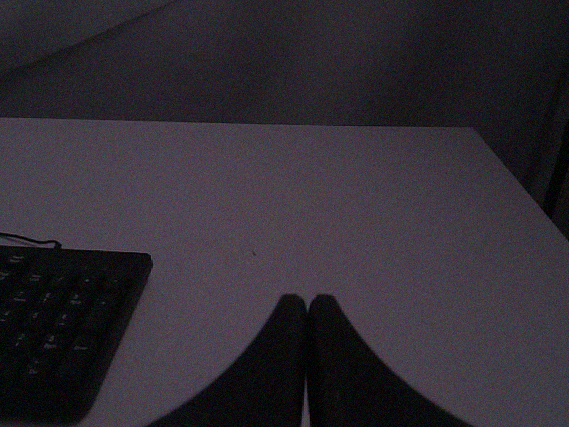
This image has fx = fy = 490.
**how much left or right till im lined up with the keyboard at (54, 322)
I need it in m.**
0.167 to the left

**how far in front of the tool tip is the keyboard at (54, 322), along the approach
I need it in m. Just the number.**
0.190

